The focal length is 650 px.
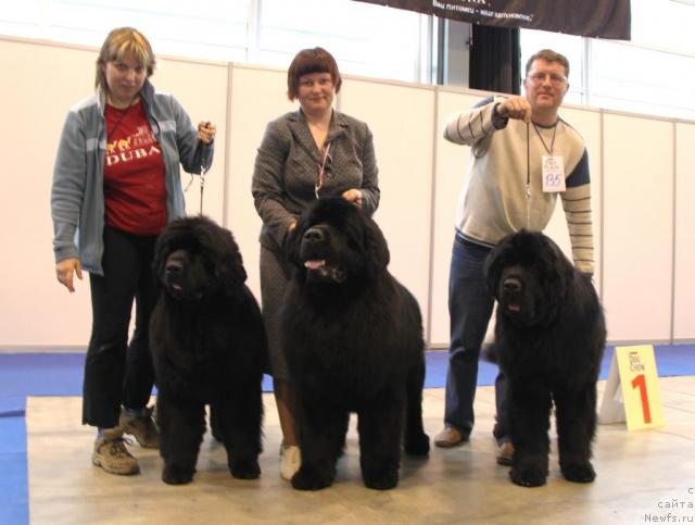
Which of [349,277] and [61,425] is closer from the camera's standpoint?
[349,277]

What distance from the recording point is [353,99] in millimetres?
7090

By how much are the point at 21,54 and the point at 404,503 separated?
5.58 metres

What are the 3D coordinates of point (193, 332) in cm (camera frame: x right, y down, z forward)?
(-62, 28, 263)

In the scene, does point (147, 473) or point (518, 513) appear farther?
point (147, 473)

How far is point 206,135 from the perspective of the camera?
3.08 meters

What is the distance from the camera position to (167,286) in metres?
2.55

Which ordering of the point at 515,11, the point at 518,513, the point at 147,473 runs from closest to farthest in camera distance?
the point at 518,513, the point at 147,473, the point at 515,11

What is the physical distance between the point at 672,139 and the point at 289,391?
763 cm

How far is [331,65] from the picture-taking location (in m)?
2.93

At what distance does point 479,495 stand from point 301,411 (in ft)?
2.66

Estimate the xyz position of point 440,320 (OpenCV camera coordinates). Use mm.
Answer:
(1060, 657, 7414)

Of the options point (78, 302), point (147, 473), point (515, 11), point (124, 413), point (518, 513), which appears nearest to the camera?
point (518, 513)

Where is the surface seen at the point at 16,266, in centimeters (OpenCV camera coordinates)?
(-310, 4, 609)

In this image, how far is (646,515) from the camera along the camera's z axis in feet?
8.10

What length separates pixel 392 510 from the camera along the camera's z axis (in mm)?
2455

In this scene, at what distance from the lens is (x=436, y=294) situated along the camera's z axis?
292 inches

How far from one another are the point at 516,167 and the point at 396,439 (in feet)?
4.80

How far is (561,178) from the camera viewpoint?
10.4ft

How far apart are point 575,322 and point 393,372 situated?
80cm

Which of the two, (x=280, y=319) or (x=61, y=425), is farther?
(x=61, y=425)

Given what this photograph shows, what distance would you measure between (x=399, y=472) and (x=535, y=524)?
2.26 ft

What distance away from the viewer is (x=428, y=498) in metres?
2.61
